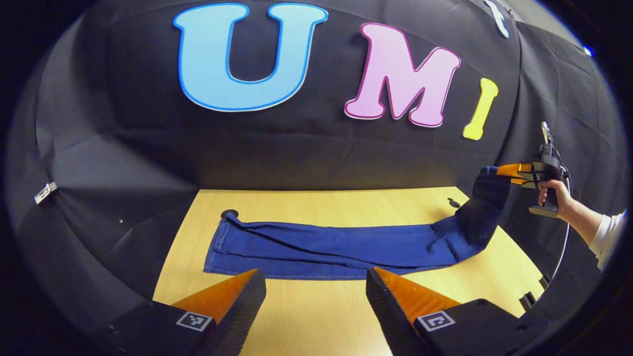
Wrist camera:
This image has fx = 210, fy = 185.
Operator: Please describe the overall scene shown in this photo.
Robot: A pair of dark blue trousers lies stretched across a light wooden table, with one end being lifted by a hand-held gripper on the right. Behind the table hangs black fabric decorated with large, colourful letters. The orange and black fingers of the camera's own gripper are visible in the foreground.
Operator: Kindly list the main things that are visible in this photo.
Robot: The photo shows blue trousers, a wooden table, black fabric, colourful letters, grippers with orange fingers, and a person's hand.
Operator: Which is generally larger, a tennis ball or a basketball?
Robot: A basketball is generally larger than a tennis ball.
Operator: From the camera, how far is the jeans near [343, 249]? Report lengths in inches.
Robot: Estimated at 20 inches.
